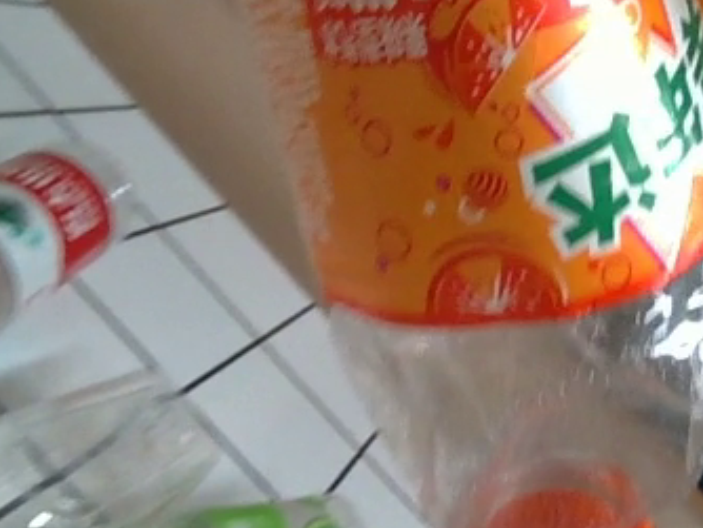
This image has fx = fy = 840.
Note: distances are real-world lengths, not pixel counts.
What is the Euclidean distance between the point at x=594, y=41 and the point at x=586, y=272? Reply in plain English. It's about 2.3 cm.
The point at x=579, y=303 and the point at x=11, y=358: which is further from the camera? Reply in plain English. Farther: the point at x=11, y=358
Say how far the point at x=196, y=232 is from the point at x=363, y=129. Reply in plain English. roughly 52.8 cm
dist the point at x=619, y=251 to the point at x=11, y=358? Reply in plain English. I get 37.9 cm.
